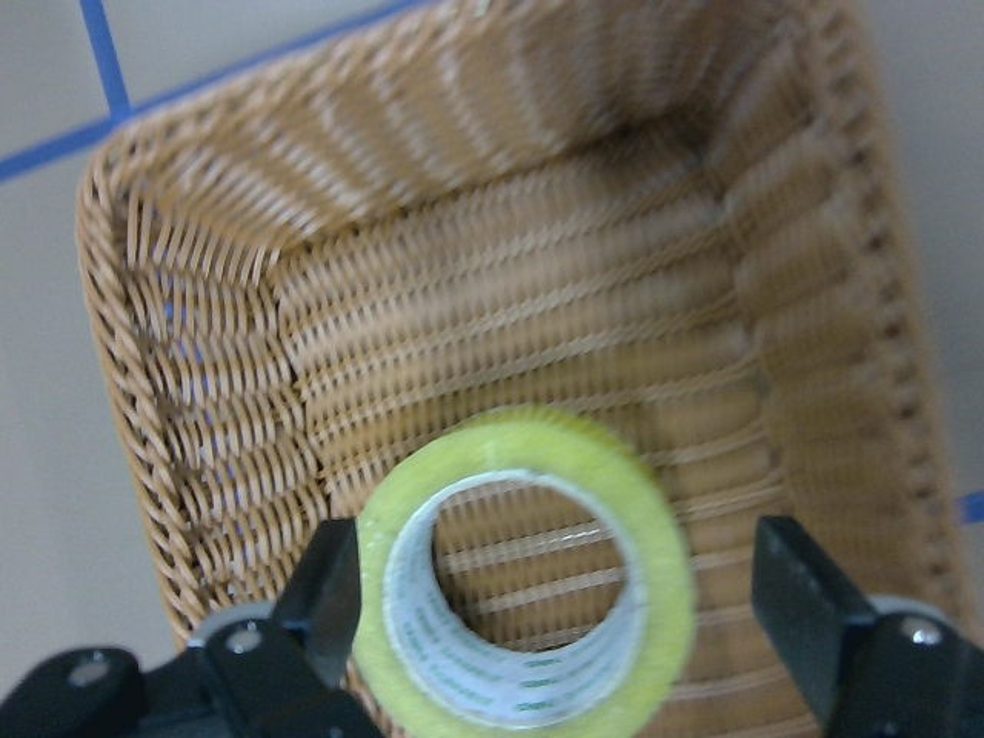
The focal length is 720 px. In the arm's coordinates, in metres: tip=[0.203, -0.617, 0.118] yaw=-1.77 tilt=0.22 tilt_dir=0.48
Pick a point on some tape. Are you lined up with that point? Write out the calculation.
Tape: at (442, 680)
Spot straight below the gripper: (573, 488)
Offset right in the image ≈ -0.045 m
Offset up in the image ≈ -0.068 m
Image right, in the arm's axes = (cos(yaw), sin(yaw)) = (cos(-1.77), sin(-1.77)) = (-0.198, -0.980)
Image up, in the arm's axes = (-sin(yaw), cos(yaw)) = (0.980, -0.198)
Move = offset right × image right + offset up × image up = -0.045 × (-0.198, -0.980) + (-0.068) × (0.980, -0.198) = (-0.058, 0.058) m
Goal = tip + move = (0.203, -0.617) + (-0.058, 0.058) = (0.145, -0.559) m
Distance to move = √((-0.058)² + 0.058²) = 0.082 m
Lined up (within 0.02 m)? 0.082 ≥ 0.02, so no
